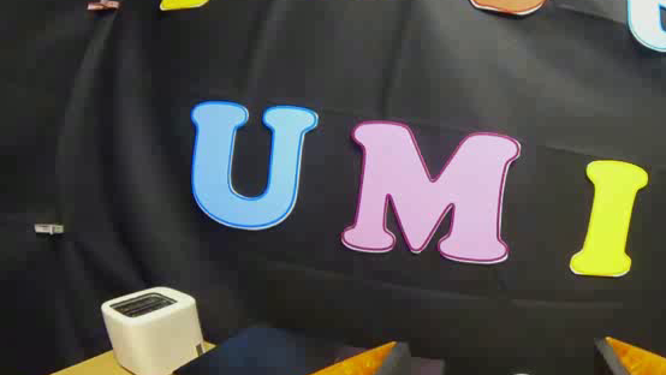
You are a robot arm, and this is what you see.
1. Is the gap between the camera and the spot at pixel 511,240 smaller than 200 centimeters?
yes
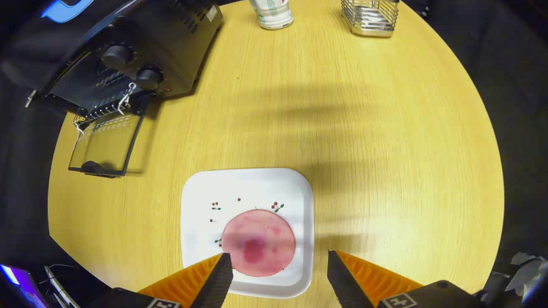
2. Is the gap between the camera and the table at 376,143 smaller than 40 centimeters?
yes
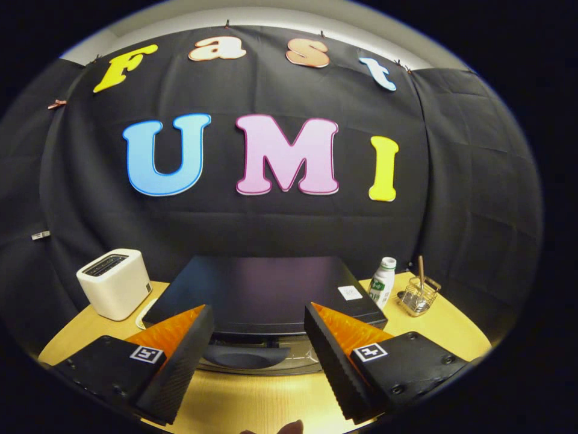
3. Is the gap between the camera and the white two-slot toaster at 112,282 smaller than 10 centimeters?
no
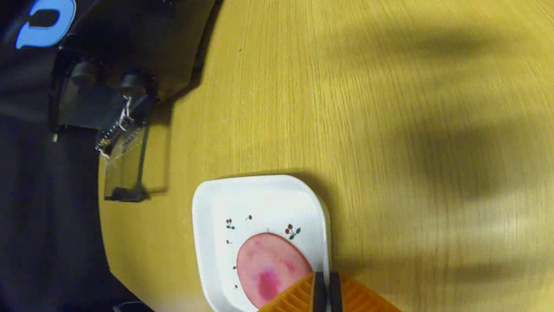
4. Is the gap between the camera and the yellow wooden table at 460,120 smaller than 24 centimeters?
yes
